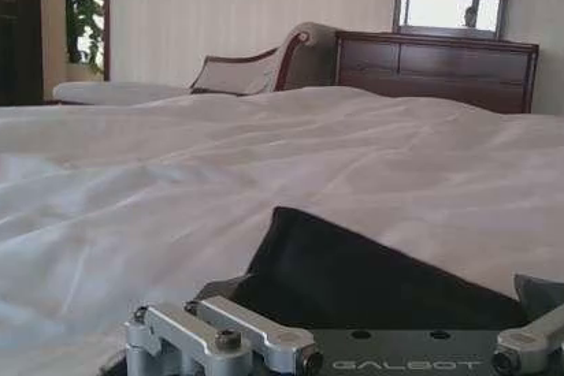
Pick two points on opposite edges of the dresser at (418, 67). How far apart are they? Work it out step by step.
Actual size ≈ 113.2 cm
Edge pixels: (337, 59), (534, 80)
Size in the image = √((534 - 337)² + (80 - 59)²) = 198 px
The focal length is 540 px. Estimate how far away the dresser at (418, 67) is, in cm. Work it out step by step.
Distance from the camera = focal length · actual size / size in the image = 540 · 113.2 / 198 = 308.7 cm
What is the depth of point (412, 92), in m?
3.081
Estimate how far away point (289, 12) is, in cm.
375.3
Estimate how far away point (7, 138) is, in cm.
52.3
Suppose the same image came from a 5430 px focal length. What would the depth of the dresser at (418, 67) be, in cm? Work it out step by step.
Distance from the camera = focal length · actual size / size in the image = 5430 · 113.2 / 198 = 3104.4 cm
